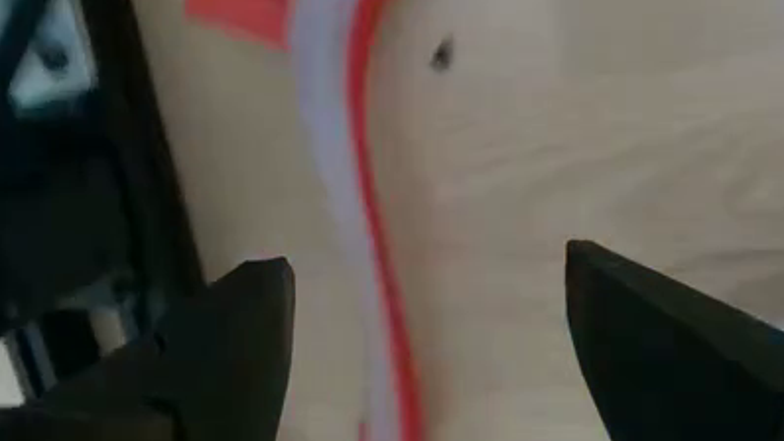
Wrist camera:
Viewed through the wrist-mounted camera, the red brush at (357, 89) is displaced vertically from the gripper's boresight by 1.4 cm up.
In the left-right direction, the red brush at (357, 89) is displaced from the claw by 1.2 cm to the left.
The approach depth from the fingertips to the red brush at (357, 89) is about 6.6 cm.
